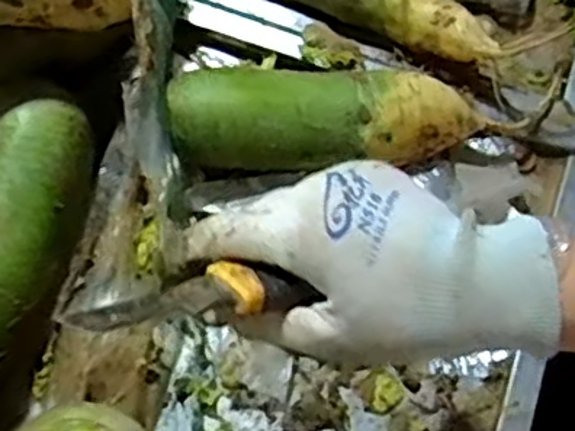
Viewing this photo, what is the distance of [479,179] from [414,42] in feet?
0.363

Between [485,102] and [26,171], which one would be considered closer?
[26,171]

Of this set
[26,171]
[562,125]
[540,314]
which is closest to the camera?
[540,314]

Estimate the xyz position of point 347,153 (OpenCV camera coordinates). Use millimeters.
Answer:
(38, -40, 530)

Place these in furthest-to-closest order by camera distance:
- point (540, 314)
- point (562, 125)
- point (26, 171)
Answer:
point (562, 125)
point (26, 171)
point (540, 314)

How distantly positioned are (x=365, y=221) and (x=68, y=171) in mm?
250

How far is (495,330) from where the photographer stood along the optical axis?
0.324 metres

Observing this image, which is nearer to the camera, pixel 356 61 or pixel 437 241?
pixel 437 241

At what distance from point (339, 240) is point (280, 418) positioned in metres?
0.230

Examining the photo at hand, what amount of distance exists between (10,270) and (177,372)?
0.119 meters

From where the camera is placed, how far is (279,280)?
335mm

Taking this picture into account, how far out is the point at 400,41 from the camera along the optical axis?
595 millimetres

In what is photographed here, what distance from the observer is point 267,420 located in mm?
526

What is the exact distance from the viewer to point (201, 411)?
527 mm

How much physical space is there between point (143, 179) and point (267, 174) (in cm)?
8.0

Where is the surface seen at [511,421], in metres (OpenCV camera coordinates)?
(0.133, 0.121, 0.510)

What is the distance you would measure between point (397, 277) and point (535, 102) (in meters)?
0.326

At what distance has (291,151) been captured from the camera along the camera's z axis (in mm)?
531

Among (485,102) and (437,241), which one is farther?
(485,102)

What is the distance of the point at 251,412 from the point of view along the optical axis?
528 millimetres

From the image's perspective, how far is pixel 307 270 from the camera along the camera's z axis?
33.0 centimetres

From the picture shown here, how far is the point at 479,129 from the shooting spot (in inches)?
22.22

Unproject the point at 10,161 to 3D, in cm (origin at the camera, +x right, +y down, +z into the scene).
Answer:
(-16.4, -3.3, 50.3)
